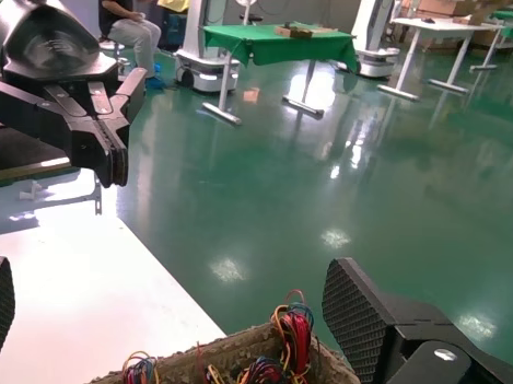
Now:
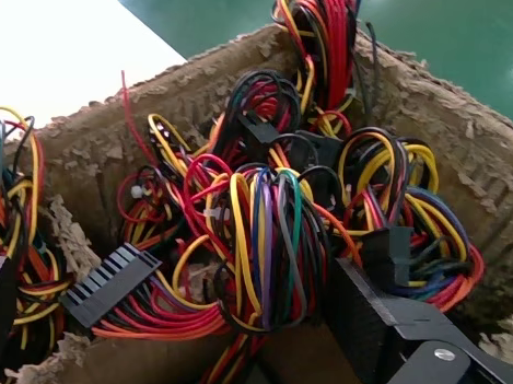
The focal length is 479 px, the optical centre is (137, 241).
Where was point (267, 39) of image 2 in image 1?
[266, 330]
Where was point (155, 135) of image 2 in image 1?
[212, 376]
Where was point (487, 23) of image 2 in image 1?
[417, 291]
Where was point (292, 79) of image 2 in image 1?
[279, 354]
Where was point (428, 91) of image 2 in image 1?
[344, 373]
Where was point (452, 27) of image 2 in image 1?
[391, 290]
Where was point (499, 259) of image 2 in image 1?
out of view
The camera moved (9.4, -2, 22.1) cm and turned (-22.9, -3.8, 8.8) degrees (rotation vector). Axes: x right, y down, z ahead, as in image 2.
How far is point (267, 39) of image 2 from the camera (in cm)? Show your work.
Same point in image 1: (266, 330)
Lens distortion: small
With the camera's turn undone = (266, 330) rotated by (22.9, 3.8, -8.8) degrees = (301, 112)
Shift in y = 112 - 39 = 73 px
Pixels from centre = 112 - 241 = -129 px
Depth = (focal length * move down - pixels from centre * move ahead) / shift = (479 * (-2) - (-129) * 22.1) / 73 = (-958 - (-2850.9)) / 73 = 1892.9 / 73 = 25.9 cm
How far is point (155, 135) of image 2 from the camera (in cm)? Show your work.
Same point in image 1: (212, 376)
Lens distortion: small
With the camera's turn undone = (212, 376) rotated by (22.9, 3.8, -8.8) degrees = (248, 167)
Shift in x = 248 - 155 = 93 px
Pixels from centre = 248 - 137 = 111 px
Depth = (focal length * move right - pixels from centre * move ahead) / shift = (479 * 9.4 - 111 * 22.1) / 93 = (4502.6 - 2453.1) / 93 = 2049.5 / 93 = 22.0 cm
